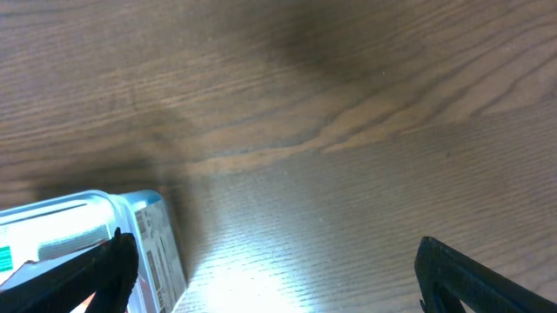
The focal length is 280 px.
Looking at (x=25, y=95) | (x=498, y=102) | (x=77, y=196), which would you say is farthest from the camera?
(x=25, y=95)

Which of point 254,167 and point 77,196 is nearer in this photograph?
point 77,196

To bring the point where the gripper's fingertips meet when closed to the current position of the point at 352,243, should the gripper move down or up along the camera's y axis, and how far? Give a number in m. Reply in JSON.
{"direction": "down", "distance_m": 0.050}

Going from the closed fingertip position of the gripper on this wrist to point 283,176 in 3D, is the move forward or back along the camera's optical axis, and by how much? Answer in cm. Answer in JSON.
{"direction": "forward", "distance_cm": 17.6}

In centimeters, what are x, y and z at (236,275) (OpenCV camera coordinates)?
(-3.9, 11.7, 27.3)

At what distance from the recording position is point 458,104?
10.38 inches

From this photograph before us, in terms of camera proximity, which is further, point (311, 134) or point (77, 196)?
point (311, 134)

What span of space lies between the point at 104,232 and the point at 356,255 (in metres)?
0.22

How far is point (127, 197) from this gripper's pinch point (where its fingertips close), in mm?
163

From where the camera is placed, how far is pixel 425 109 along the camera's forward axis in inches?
10.44

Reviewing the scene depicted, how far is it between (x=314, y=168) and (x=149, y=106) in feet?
0.57

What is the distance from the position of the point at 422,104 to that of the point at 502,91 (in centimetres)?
7.5

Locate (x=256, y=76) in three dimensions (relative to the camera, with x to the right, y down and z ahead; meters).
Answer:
(-0.019, -0.076, 0.272)

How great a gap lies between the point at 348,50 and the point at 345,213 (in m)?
0.15

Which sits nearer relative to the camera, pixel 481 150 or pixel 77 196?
pixel 77 196

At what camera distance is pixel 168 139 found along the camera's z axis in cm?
27.6

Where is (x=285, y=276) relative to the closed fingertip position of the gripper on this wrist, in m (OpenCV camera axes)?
(0.009, 0.082, 0.177)

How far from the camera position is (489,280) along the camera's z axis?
0.214 ft

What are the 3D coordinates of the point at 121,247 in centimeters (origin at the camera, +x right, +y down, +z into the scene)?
(-4.7, 2.8, 8.6)

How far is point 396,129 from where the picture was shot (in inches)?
10.49

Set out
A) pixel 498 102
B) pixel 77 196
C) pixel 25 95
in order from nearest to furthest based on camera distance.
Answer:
1. pixel 77 196
2. pixel 498 102
3. pixel 25 95

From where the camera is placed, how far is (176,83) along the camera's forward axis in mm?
276

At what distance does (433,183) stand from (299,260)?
0.480 feet

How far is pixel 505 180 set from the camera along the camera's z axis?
0.26 m

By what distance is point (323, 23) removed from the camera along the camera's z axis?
26.9 cm

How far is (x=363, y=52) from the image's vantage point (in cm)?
26.8

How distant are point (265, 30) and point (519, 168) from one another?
10.68 inches
